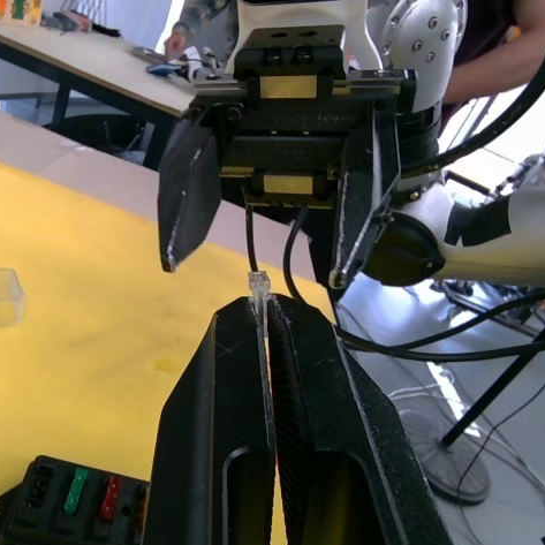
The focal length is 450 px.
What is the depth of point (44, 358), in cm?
28.4
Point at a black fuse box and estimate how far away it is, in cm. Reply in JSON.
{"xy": [69, 507], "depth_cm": 18.8}
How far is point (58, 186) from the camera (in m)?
0.506
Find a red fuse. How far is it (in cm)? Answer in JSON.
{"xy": [107, 507], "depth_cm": 19.2}
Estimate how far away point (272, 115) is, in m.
0.167
